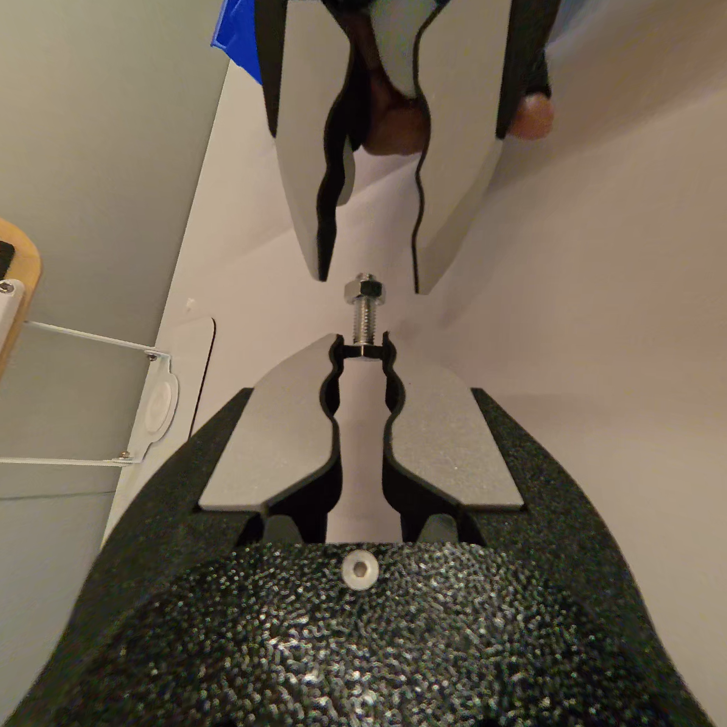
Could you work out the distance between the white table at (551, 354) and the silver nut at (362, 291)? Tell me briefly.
The distance is about 8.8 centimetres.
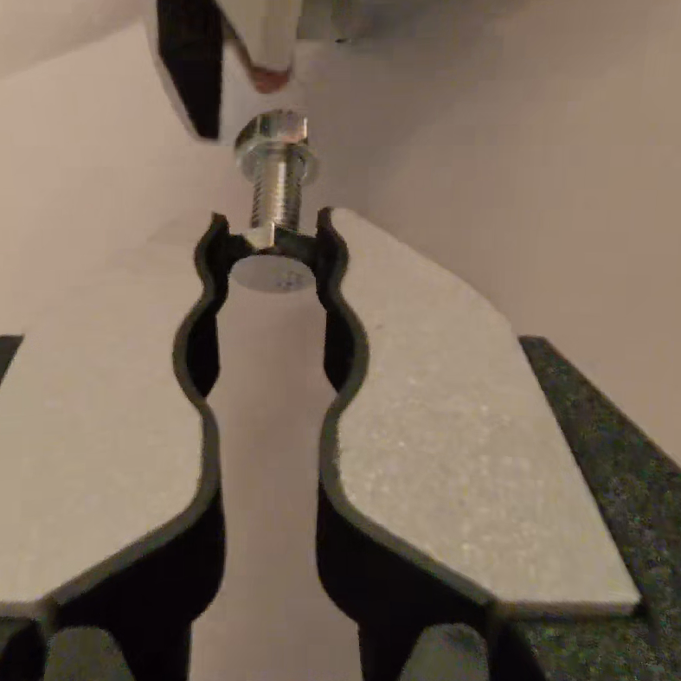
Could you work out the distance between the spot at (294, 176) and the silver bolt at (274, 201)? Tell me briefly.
The distance is about 0.8 centimetres.
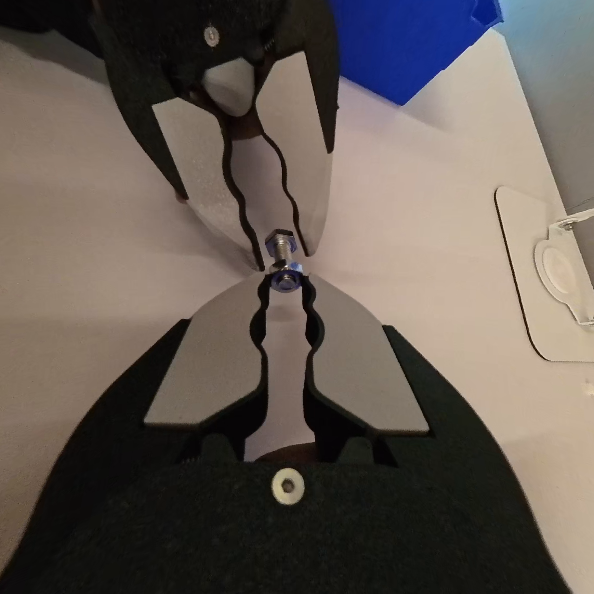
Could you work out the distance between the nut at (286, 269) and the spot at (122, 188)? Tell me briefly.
The distance is about 12.2 centimetres.
